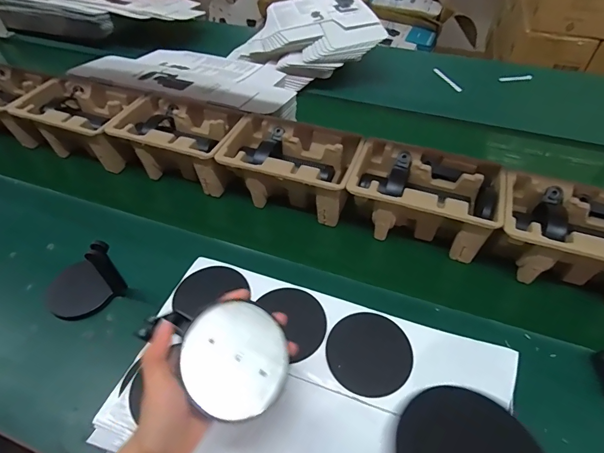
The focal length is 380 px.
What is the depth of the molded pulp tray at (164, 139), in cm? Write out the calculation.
Endpoints: (106, 134), (224, 167)
True span: about 23.5 cm
Span in pixels = sqrt((224 - 106)^2 + (167 - 134)^2) = 123 px
Depth = focal length * true span / span in pixels = 380 * 23.5 / 123 = 72.6 cm
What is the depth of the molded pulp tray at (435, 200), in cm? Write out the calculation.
Endpoints: (346, 185), (503, 221)
True span: about 26.6 cm
Span in pixels = sqrt((503 - 346)^2 + (221 - 185)^2) = 161 px
Depth = focal length * true span / span in pixels = 380 * 26.6 / 161 = 62.8 cm
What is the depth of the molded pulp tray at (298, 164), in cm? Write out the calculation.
Endpoints: (215, 158), (347, 193)
True span: about 24.5 cm
Span in pixels = sqrt((347 - 215)^2 + (193 - 158)^2) = 137 px
Depth = focal length * true span / span in pixels = 380 * 24.5 / 137 = 68.0 cm
